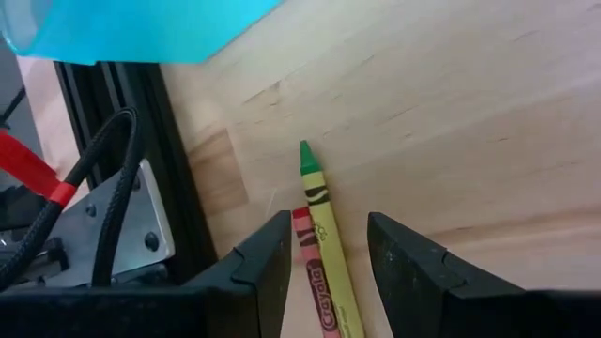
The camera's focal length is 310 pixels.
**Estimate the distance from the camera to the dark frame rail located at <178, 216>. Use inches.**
5.9

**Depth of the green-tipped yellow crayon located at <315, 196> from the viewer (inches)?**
4.7

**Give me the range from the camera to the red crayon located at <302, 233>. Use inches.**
4.8

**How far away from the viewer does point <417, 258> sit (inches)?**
2.8

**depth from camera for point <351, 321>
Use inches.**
4.6

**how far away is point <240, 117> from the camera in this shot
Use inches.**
5.5

